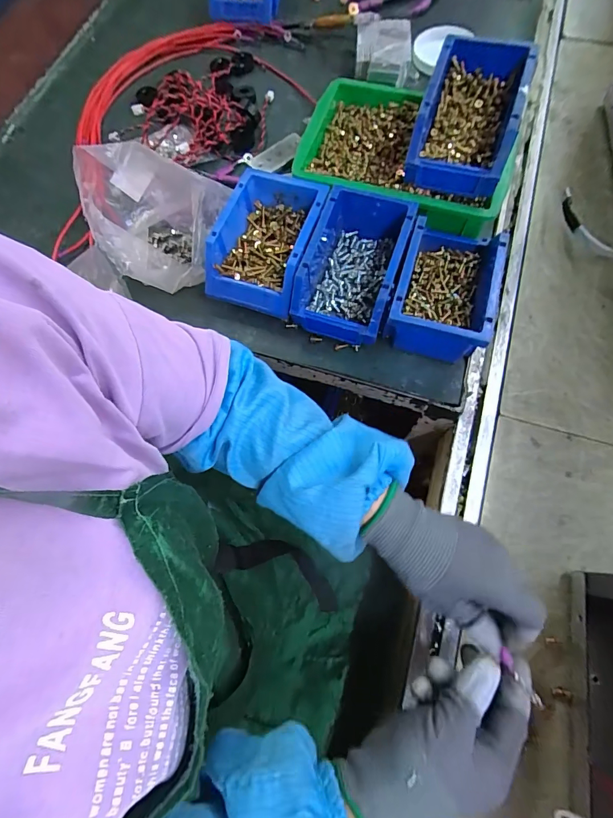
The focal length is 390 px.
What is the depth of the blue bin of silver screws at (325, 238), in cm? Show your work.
Edge pixels: (372, 194), (325, 337)
Physical span: about 17.8 cm
Span in the image = sqrt((372 - 325)^2 + (337 - 194)^2) = 151 px
Depth = focal length * physical span / span in the image = 390 * 17.8 / 151 = 46.0 cm
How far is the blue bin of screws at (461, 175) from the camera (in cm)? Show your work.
Edge pixels: (489, 40), (448, 193)
Physical span: about 18.1 cm
Span in the image = sqrt((489 - 448)^2 + (193 - 40)^2) = 158 px
Depth = focal length * physical span / span in the image = 390 * 18.1 / 158 = 44.7 cm
